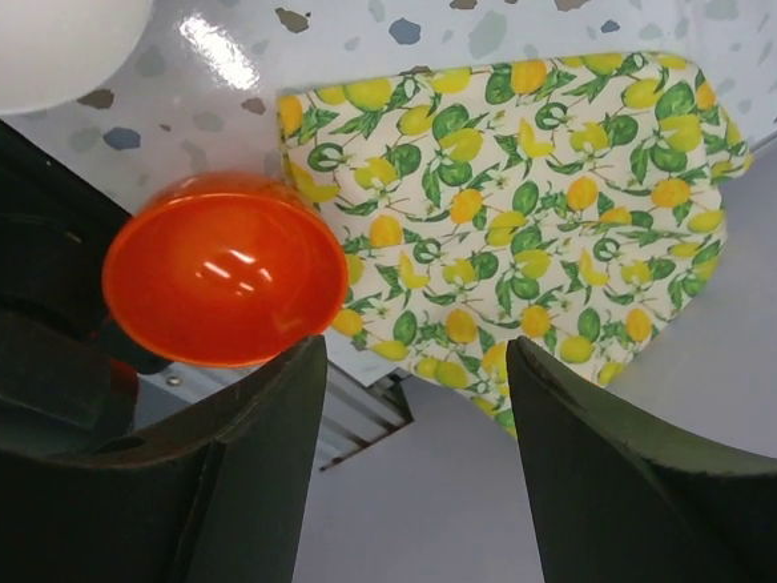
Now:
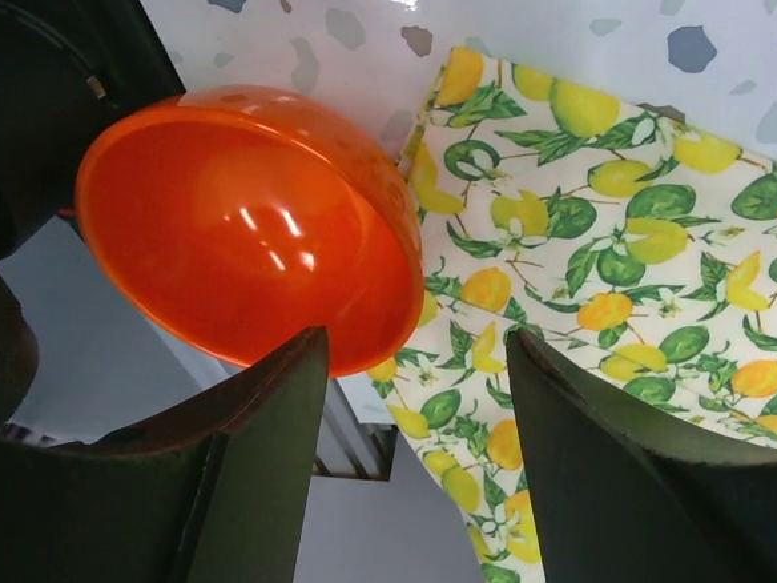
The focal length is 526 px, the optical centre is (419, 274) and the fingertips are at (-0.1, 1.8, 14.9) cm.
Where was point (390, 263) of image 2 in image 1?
[314, 246]
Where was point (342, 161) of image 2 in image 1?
[249, 191]
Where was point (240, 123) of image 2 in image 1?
[175, 207]
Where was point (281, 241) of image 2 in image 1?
[242, 272]
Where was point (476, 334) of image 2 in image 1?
[396, 264]
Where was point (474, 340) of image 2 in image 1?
[397, 269]
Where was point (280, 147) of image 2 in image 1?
[206, 209]
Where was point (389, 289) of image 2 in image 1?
[322, 264]
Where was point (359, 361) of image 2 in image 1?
[322, 321]
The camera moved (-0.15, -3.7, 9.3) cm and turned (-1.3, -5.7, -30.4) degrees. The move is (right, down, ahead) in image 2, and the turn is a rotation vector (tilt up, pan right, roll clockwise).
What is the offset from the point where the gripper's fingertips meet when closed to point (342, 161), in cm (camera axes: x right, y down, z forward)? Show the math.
Same point in image 1: (249, 191)
Lens distortion: small
With the camera's turn undone = (249, 191) rotated by (1.3, 5.7, 30.4) degrees = (369, 121)
Disparity in y = 121 - 161 = -40 px
Pixels from centre = 121 - 274 = -153 px
Depth = (focal length · move down - pixels from centre · move ahead) / disparity = (526 · (-3.7) - (-153) · 9.3) / (-40) = (-1946.2 - (-1422.9)) / (-40) = -523.3 / (-40) = 13.1 cm
Right of the camera = (x - centre x) · depth / focal length = (342 - 419) · 13.1 / 526 = -1.9 cm
Down from the camera = (y - centre y) · depth / focal length = (161 - 274) · 13.1 / 526 = -2.8 cm
Offset = (right, down, depth) - fingertips = (-1.9, -2.8, 13.1) - (-0.1, 1.8, 14.9) = (-1.8, -4.6, -1.8) cm
Between the fingers? no
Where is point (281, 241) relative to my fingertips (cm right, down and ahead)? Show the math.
Same point in image 1: (242, 272)
Lens distortion: small
With the camera's turn undone = (242, 272) rotated by (1.3, 5.7, 30.4) degrees = (323, 187)
Disparity in y = 187 - 241 = -54 px
Pixels from centre = 187 - 274 = -87 px
Depth = (focal length · move down - pixels from centre · move ahead) / disparity = (526 · (-3.7) - (-87) · 9.3) / (-54) = (-1946.2 - (-809.1)) / (-54) = -1137.1 / (-54) = 21.1 cm
Right of the camera = (x - centre x) · depth / focal length = (281 - 419) · 21.1 / 526 = -5.5 cm
Down from the camera = (y - centre y) · depth / focal length = (241 - 274) · 21.1 / 526 = -1.3 cm
Offset = (right, down, depth) - fingertips = (-5.5, -1.3, 21.1) - (-0.1, 1.8, 14.9) = (-5.4, -3.1, 6.2) cm
Between the fingers? no
